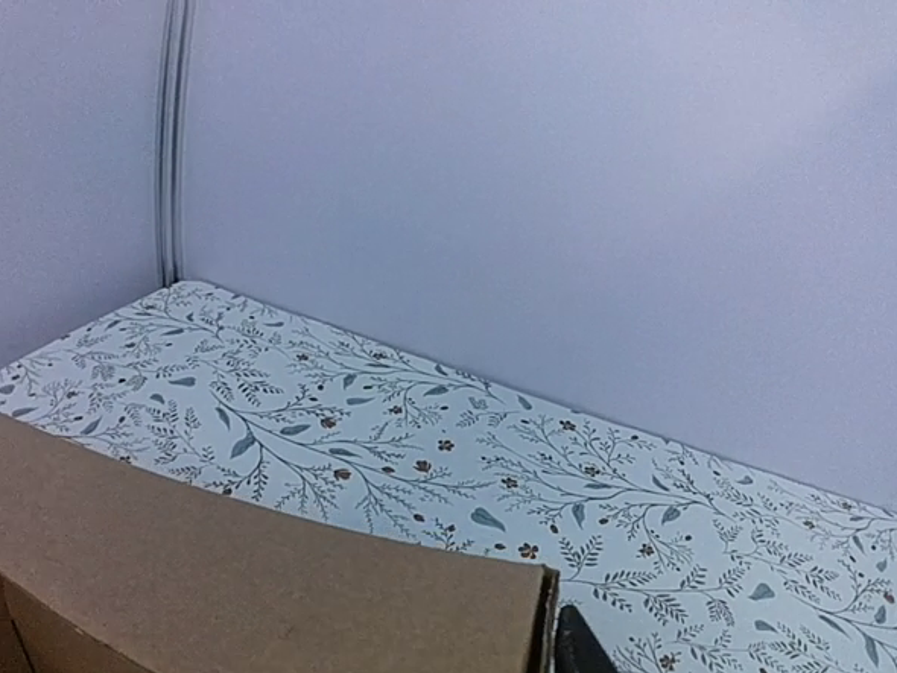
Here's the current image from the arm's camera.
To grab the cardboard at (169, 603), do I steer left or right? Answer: left
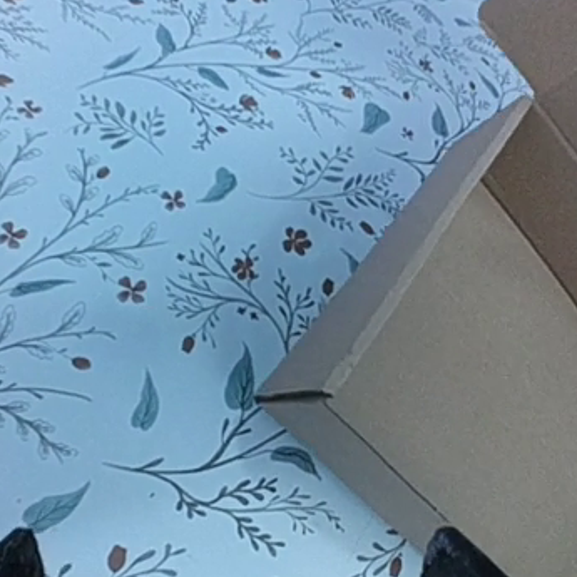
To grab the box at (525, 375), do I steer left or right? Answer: right
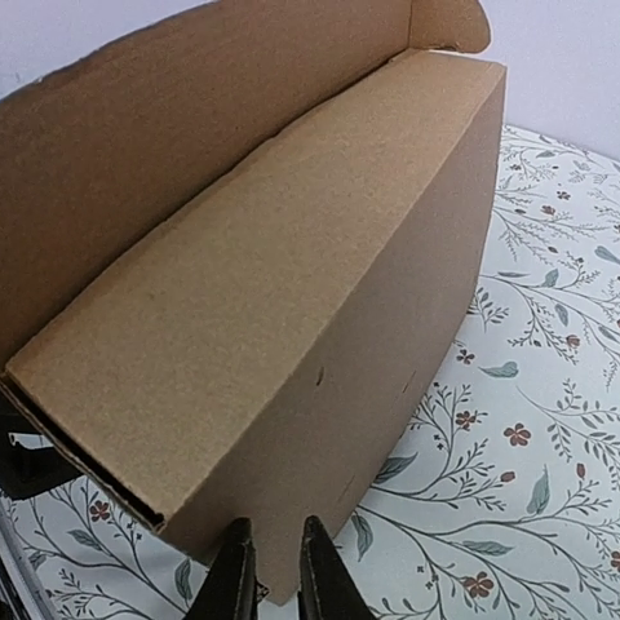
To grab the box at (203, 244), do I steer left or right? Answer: left
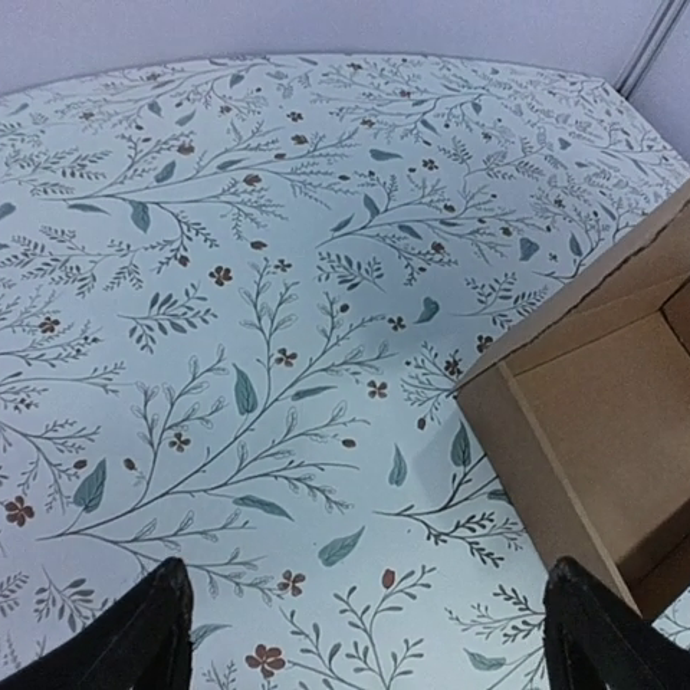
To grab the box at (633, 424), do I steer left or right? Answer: right
